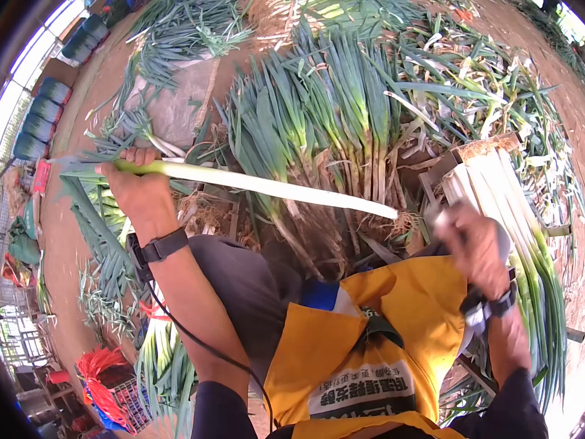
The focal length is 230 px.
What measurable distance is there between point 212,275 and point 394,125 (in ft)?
2.54

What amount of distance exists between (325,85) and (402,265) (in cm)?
66.3

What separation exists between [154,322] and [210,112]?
87.7 cm

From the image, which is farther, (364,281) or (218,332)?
(364,281)

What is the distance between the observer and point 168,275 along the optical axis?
0.24 m

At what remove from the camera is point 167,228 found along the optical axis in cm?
24.3

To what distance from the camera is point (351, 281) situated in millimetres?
488

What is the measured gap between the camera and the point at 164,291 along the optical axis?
24.1 cm

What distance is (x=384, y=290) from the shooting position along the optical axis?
1.556 ft

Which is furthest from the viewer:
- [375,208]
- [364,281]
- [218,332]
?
[364,281]

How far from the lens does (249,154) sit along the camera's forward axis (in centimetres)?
73.8

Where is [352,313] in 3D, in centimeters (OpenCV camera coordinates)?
(11.6, 18.4, 40.4)

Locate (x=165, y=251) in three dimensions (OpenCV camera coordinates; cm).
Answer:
(-15.1, 3.7, 23.5)

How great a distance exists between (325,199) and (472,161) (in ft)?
1.49

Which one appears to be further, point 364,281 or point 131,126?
point 131,126

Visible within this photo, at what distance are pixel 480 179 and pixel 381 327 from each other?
446mm

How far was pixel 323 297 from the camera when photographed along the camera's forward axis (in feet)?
2.14

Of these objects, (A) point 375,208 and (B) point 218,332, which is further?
(A) point 375,208

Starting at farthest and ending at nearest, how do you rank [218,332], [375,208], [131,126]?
[131,126] → [375,208] → [218,332]

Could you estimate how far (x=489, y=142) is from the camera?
395 millimetres

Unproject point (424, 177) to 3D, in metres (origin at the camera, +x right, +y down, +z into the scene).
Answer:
(0.378, -0.124, 0.562)

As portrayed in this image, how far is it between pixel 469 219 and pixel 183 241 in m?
0.36

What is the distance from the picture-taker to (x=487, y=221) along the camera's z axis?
20.5 centimetres
